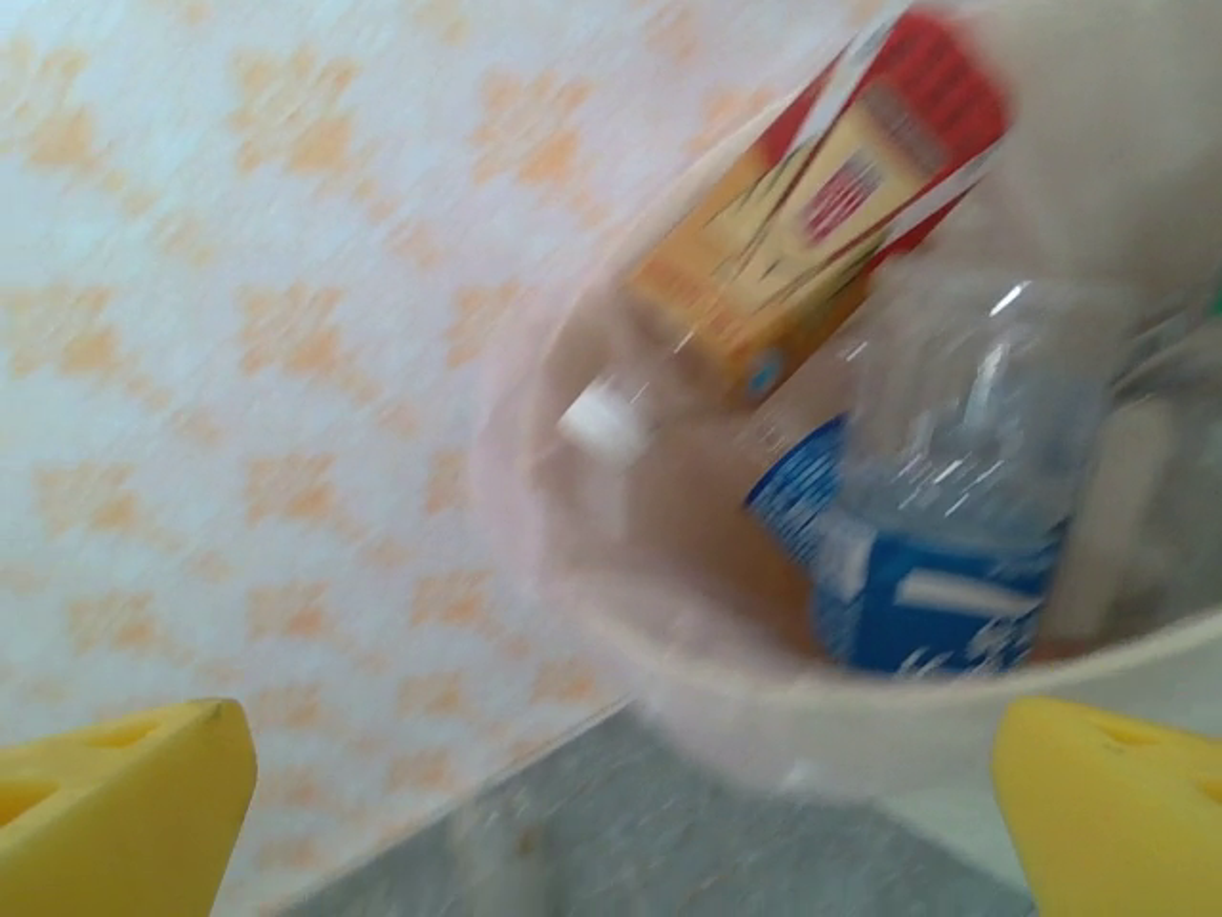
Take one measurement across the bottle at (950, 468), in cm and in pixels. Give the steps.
True size ≈ 6.1 cm
Edges: (847, 443), (1075, 499)
Size in the image = √((1075 - 847)² + (499 - 443)²) = 235 px
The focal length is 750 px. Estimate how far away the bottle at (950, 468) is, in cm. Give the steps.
Depth = focal length × true size / size in the image = 750 × 6.1 / 235 = 19.5 cm
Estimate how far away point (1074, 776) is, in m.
0.08
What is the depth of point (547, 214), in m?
0.34
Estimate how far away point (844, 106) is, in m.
0.23
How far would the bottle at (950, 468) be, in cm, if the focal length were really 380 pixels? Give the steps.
Depth = focal length × true size / size in the image = 380 × 6.1 / 235 = 9.9 cm
